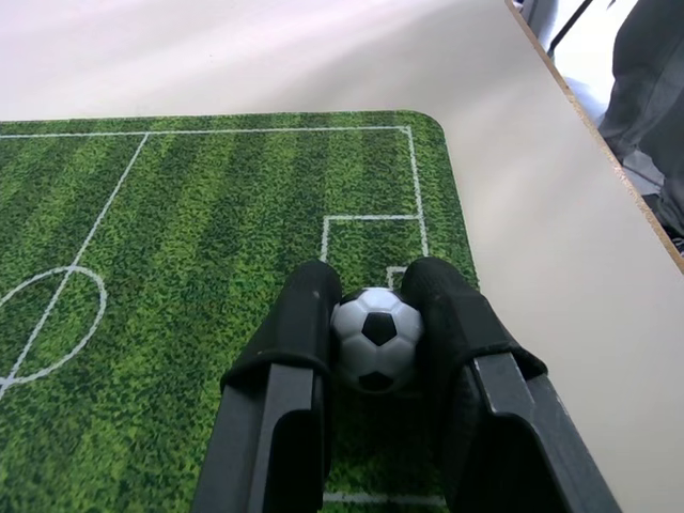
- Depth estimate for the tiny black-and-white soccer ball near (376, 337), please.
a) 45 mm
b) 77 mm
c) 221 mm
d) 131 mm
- b)
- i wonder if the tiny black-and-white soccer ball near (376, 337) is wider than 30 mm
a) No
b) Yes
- a)
